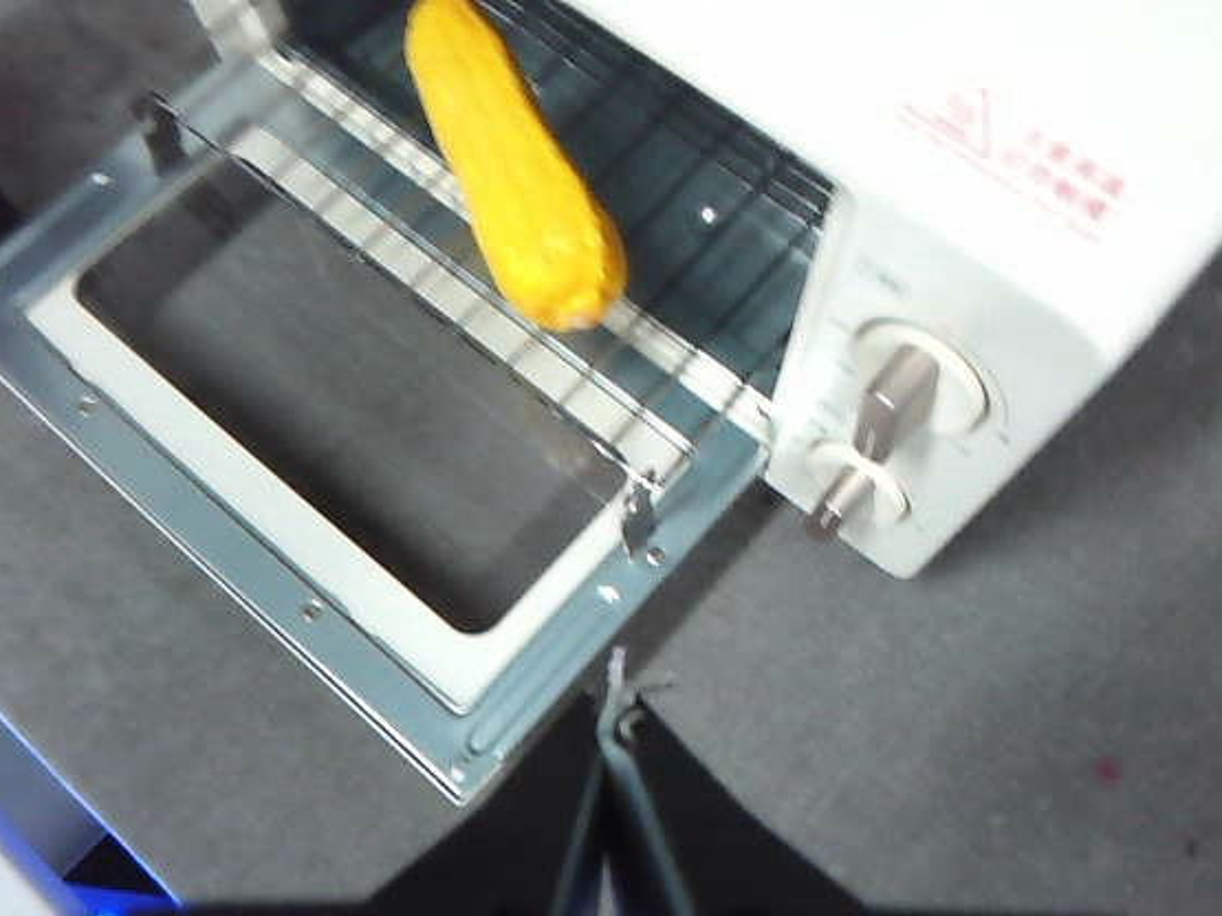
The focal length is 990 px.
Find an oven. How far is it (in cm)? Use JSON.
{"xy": [1079, 131], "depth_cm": 20.6}
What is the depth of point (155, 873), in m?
0.359
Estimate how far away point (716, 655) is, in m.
0.382
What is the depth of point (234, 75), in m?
0.406
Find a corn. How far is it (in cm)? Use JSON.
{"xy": [514, 166], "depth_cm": 30.9}
